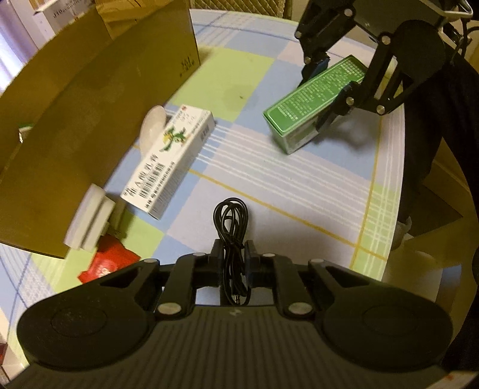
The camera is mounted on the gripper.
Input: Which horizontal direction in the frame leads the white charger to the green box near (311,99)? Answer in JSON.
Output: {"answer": "right"}
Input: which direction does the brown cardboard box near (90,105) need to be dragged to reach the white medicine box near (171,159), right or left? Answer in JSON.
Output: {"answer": "right"}
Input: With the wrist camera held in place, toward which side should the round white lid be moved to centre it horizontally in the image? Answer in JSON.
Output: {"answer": "right"}
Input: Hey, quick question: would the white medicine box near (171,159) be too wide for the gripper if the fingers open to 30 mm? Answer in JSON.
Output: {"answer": true}
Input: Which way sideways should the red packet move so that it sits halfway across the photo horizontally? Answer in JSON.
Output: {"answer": "right"}
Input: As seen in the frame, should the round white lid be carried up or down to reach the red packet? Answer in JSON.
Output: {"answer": "down"}
